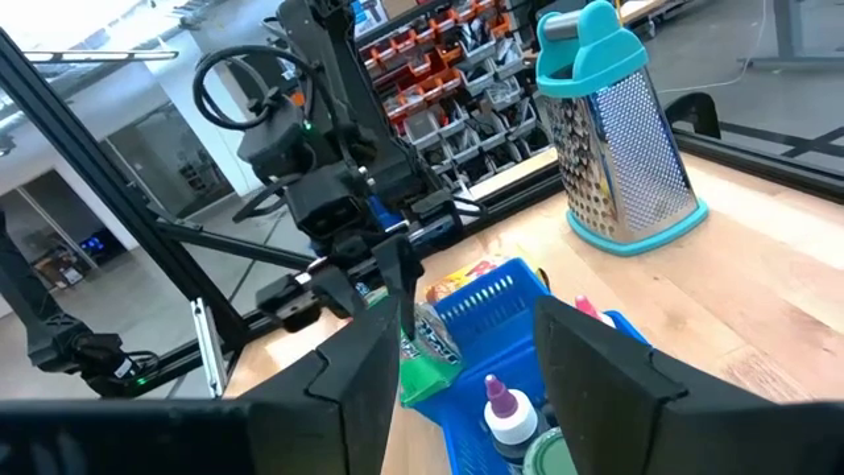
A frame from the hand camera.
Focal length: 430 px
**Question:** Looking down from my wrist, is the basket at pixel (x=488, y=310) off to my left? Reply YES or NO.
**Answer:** NO

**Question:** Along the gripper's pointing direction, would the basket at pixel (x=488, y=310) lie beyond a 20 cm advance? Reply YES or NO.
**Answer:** YES

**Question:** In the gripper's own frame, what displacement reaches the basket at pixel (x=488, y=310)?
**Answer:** 5.3 cm right, 16.1 cm down, 27.8 cm forward

